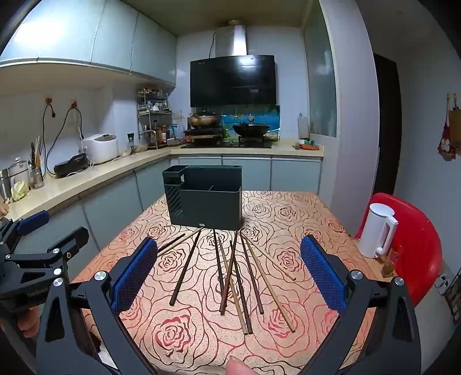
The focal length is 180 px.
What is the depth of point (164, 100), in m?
1.67
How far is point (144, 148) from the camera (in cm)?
142.7
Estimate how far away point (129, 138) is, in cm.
127.3
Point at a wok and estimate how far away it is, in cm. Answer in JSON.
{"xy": [255, 130], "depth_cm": 138.2}
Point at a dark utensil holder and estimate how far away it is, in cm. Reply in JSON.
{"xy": [204, 196], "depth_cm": 45.6}
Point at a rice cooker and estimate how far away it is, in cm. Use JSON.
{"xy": [101, 147], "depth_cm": 98.1}
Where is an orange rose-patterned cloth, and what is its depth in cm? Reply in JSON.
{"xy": [184, 337], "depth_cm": 18.9}
